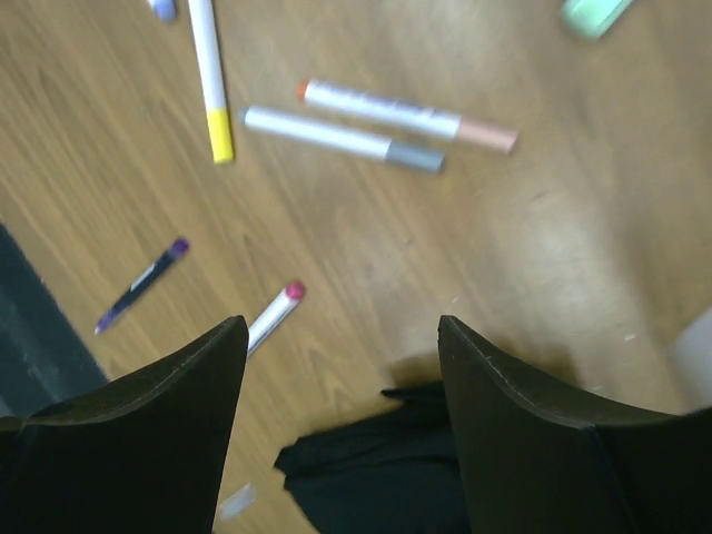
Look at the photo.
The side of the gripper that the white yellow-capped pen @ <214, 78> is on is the left.
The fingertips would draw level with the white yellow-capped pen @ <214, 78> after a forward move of one hundred seventy-one millimetres.
